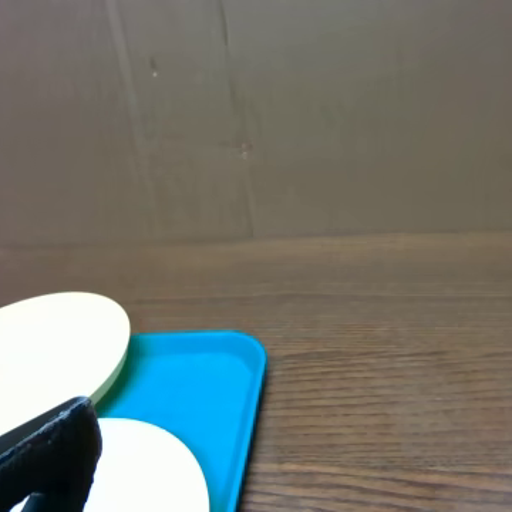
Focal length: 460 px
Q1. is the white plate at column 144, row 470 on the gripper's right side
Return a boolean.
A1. false

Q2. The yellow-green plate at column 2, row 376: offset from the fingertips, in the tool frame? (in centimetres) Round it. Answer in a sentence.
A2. It's 27 cm left, 19 cm down and 24 cm forward in the gripper's frame.

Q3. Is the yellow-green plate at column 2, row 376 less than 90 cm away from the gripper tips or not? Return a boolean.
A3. true

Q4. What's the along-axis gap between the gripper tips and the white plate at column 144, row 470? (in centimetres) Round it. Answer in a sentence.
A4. The white plate at column 144, row 470 is 14 cm ahead.

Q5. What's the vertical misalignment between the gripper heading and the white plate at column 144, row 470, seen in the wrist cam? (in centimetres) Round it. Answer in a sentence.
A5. Go 18 cm down.

